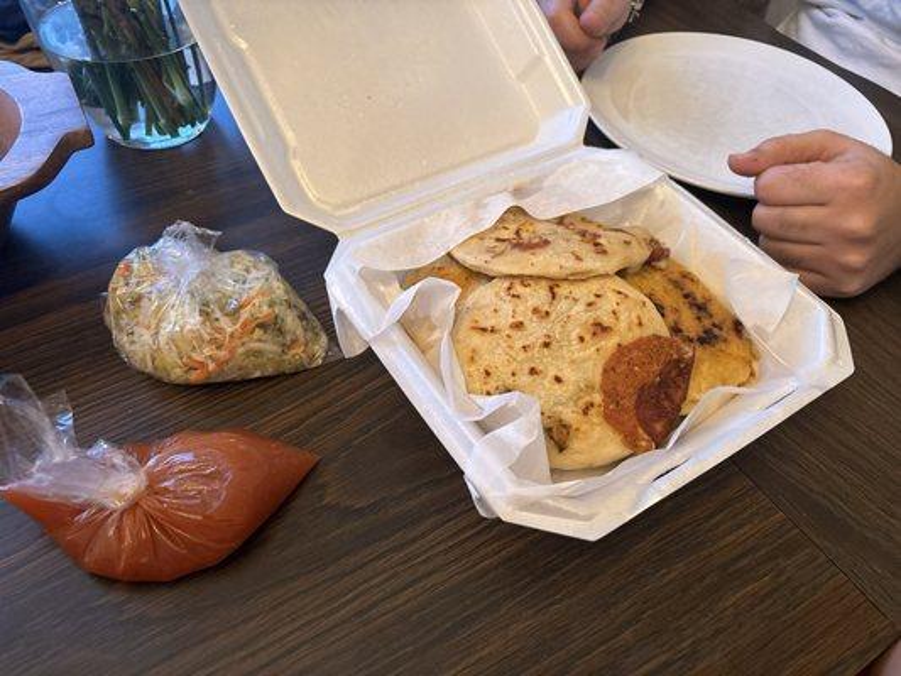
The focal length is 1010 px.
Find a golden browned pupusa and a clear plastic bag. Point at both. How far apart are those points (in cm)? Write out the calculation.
Golden browned pupusa: at (555, 354), depth ≈ 54.6 cm
Clear plastic bag: at (208, 313), depth ≈ 57.9 cm
Offset in the image plane ≈ 19.6 cm
Depth offset = 57.9 − 54.6 = 3.3 cm
Total distance = √(offset in the image plane² + depth offset²) = √(19.6² + 3.3²) = 19.9 cm
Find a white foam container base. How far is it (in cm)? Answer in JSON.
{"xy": [666, 484], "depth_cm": 50.2}
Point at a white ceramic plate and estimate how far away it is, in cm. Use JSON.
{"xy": [717, 103], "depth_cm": 79.3}
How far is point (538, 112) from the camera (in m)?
0.694
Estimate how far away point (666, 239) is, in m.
0.650
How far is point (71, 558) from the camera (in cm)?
51.2
